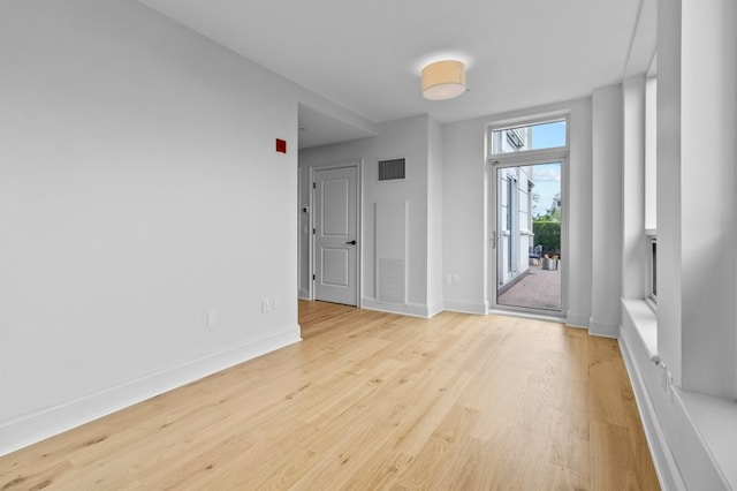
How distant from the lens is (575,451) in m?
1.73

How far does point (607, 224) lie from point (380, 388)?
3.05m

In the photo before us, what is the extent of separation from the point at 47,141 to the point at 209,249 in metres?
1.13

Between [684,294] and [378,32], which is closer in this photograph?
[684,294]

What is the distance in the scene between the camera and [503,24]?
2.54 meters

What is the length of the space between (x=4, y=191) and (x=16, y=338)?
0.75m

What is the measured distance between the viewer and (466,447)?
176cm

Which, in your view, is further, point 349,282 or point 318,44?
point 349,282

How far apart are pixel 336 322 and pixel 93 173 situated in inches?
112

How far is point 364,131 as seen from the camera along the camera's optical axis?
463 cm

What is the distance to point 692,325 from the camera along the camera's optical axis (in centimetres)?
129

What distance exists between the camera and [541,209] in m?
4.45

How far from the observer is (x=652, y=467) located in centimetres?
160

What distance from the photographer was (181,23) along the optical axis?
251cm

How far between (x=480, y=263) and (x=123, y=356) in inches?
154

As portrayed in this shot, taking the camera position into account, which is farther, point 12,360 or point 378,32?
point 378,32

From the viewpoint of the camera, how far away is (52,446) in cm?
180

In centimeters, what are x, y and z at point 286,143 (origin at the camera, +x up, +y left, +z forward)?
(98, 80, 336)

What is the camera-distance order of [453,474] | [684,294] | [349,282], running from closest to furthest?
[684,294]
[453,474]
[349,282]

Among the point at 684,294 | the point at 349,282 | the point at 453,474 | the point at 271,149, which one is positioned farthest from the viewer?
the point at 349,282

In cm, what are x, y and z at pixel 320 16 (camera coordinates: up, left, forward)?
(161, 34, 244)

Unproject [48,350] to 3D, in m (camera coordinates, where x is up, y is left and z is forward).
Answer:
(-0.57, 1.74, 1.89)

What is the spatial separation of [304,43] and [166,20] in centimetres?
97
